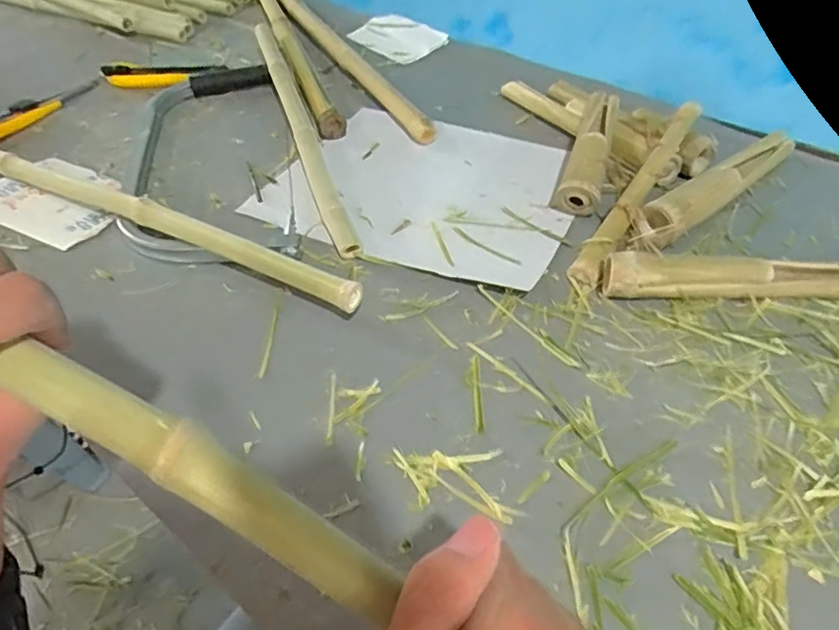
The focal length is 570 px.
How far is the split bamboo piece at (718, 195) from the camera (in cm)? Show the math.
Endpoints: (643, 241), (793, 141)
Actual span ~ 16.0 cm
Apparent span = sqrt((793 - 643)**2 + (241 - 141)**2) = 180 px
Distance from the camera = focal length * actual span / apparent span = 570 * 16.0 / 180 = 50.7 cm
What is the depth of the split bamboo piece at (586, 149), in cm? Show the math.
Endpoints: (613, 95), (570, 214)
Actual span ~ 11.8 cm
Apparent span = sqrt((613 - 570)**2 + (214 - 95)**2) = 127 px
Distance from the camera = focal length * actual span / apparent span = 570 * 11.8 / 127 = 53.0 cm
